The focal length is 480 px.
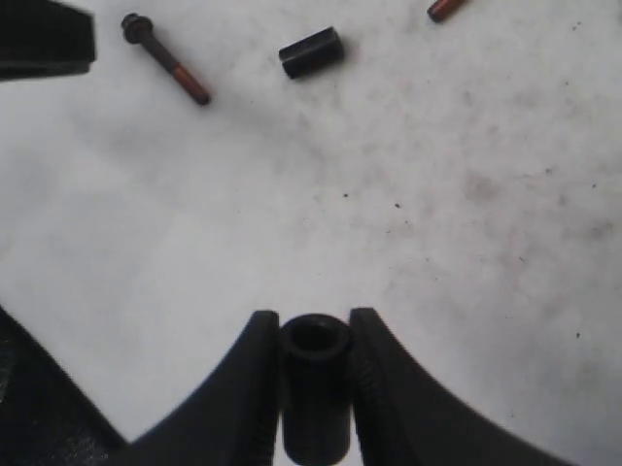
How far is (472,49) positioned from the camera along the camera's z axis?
24.4 cm

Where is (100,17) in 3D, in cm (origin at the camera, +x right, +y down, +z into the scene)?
(-14.2, -13.1, 32.4)

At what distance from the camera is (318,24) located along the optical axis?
27.2 cm

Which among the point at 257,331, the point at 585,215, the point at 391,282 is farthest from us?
the point at 391,282

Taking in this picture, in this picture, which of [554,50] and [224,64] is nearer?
[554,50]

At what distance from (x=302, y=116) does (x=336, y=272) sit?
0.09 metres

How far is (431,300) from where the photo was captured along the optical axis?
24.6cm

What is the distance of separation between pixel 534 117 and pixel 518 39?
0.04 m

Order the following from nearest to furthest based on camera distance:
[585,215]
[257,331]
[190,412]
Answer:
[190,412]
[257,331]
[585,215]

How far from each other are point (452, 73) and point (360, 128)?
5.5 centimetres

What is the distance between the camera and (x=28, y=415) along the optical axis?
1.049ft

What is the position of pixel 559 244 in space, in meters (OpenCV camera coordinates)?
(0.117, 0.015, 0.228)

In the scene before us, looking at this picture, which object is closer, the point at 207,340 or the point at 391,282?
the point at 391,282

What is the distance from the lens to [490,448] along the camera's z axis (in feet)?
0.21

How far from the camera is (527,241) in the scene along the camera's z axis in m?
0.23

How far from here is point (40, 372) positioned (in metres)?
0.32

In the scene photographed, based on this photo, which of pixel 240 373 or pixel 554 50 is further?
pixel 554 50

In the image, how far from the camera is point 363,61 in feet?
0.86

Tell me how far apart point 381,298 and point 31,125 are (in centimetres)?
27.1

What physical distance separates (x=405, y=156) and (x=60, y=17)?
6.68 inches

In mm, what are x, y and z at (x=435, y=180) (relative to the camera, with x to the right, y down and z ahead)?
(64, -17, 248)

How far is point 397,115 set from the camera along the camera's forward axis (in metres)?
0.26
